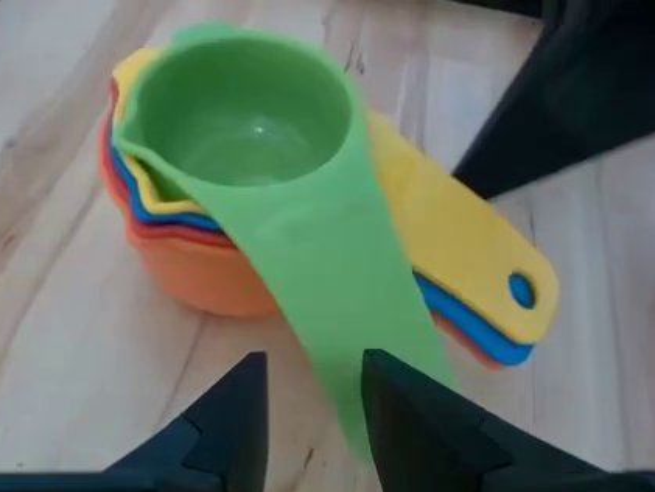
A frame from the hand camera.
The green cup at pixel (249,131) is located 8.4 cm from the end effector's fingertips.
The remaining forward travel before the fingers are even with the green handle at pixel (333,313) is 0.9 cm.
